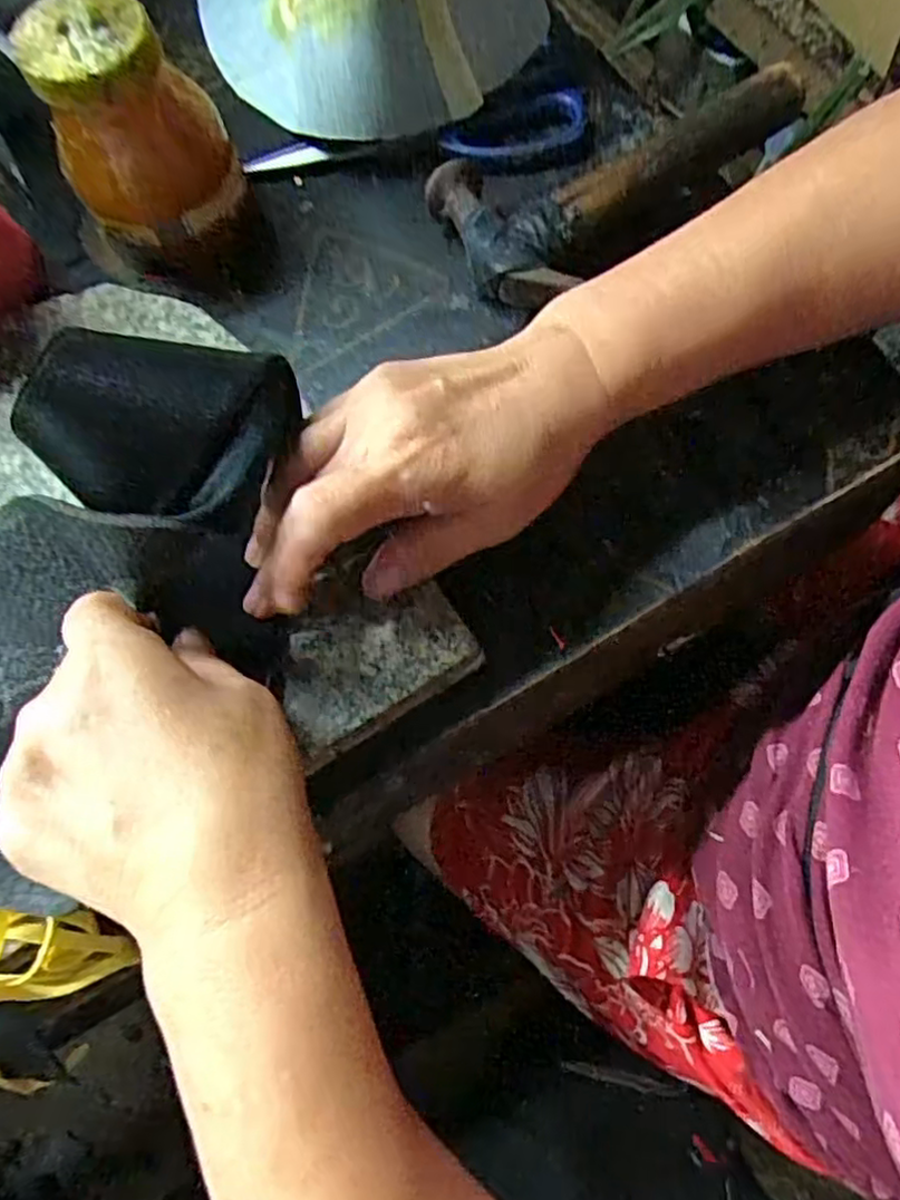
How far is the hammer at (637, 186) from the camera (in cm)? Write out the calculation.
Edge pixels: (429, 213), (803, 101)
Physical span across the view ≈ 19.2 cm
Apparent span = √((803 − 429)² + (213 − 101)²) = 390 px
Focal length ≈ 740 px
Distance from the camera = focal length × physical span / apparent span = 740 × 19.2 / 390 = 36.4 cm
